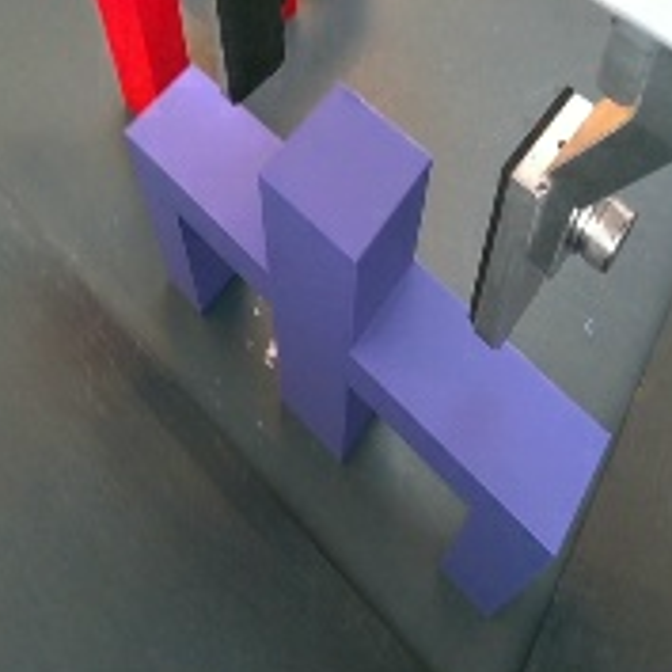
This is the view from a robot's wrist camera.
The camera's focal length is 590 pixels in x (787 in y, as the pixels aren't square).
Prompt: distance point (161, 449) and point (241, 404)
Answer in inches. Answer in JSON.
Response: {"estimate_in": 1.7}

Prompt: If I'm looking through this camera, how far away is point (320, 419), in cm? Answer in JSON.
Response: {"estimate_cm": 20.8}

